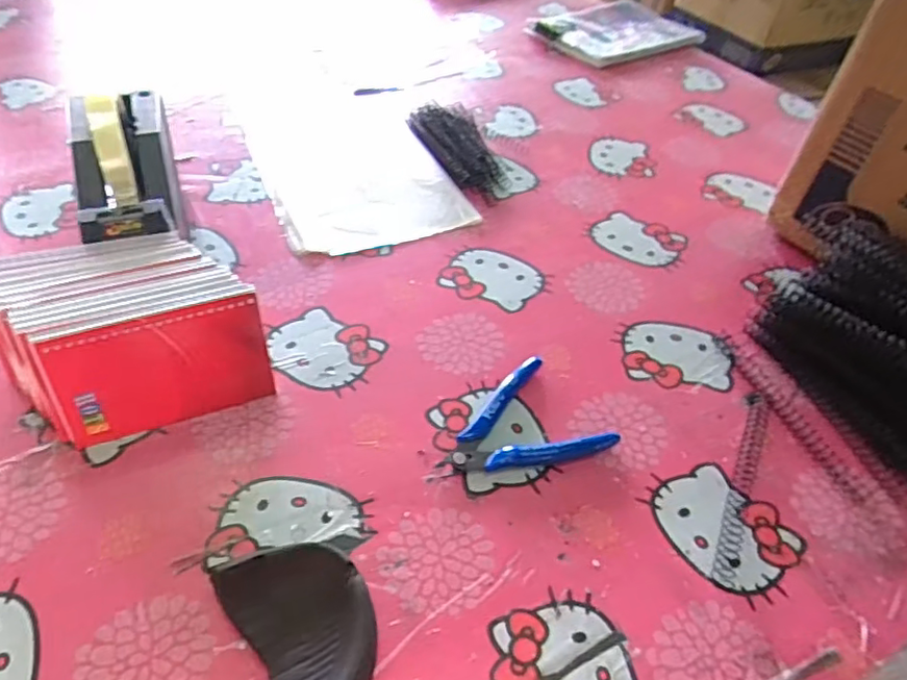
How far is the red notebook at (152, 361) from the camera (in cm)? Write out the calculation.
Endpoints: (46, 398), (266, 345)
Physical size ~ 14.6 cm
Apparent size = sqrt((266 - 46)**2 + (398 - 345)**2) = 226 px
Focal length ~ 630 px
Distance = focal length * physical size / apparent size = 630 * 14.6 / 226 = 40.7 cm
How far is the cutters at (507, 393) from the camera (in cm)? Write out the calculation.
Endpoints: (541, 359), (437, 467)
Physical size ~ 10.0 cm
Apparent size = sqrt((541 - 437)**2 + (467 - 359)**2) = 150 px
Distance = focal length * physical size / apparent size = 630 * 10.0 / 150 = 42.0 cm
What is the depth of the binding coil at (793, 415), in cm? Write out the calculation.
Endpoints: (721, 337), (880, 493)
Physical size ~ 15.9 cm
Apparent size = sqrt((880 - 721)**2 + (493 - 337)**2) = 223 px
Distance = focal length * physical size / apparent size = 630 * 15.9 / 223 = 44.9 cm
